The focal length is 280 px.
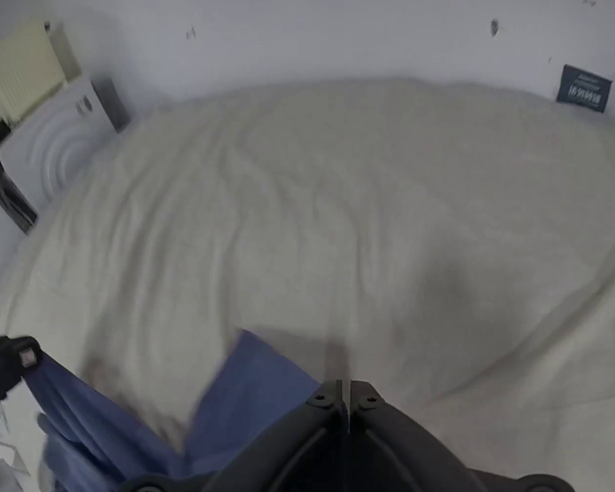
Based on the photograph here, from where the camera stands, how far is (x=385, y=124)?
0.484 meters

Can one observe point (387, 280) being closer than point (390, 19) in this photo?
Yes

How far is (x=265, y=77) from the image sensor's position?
2.805 feet

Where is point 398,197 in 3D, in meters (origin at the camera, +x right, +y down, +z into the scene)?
(0.117, -0.065, 0.350)

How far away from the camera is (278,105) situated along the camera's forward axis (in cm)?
66.3

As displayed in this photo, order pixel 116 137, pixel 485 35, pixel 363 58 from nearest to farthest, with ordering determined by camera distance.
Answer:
pixel 485 35
pixel 363 58
pixel 116 137

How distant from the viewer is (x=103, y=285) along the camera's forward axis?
392 millimetres

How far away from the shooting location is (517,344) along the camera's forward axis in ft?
0.653

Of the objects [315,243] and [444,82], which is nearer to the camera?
[315,243]

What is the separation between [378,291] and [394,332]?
0.154 ft

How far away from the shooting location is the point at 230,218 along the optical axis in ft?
1.319

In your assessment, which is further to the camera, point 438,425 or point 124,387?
point 124,387

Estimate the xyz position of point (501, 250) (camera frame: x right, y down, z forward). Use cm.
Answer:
(21.6, 0.3, 26.3)

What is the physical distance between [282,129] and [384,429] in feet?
1.880

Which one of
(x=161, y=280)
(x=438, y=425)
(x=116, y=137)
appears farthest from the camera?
(x=116, y=137)

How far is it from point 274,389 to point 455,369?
0.161 metres

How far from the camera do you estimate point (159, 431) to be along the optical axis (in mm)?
234

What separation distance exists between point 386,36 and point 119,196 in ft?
2.631

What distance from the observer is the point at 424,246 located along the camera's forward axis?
293 mm

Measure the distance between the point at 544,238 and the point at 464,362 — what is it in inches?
7.57

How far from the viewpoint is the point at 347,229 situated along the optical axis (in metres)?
0.335

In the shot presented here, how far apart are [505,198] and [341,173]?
0.239 meters

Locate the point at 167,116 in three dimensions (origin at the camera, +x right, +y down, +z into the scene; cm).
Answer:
(-51.7, -46.6, 87.9)
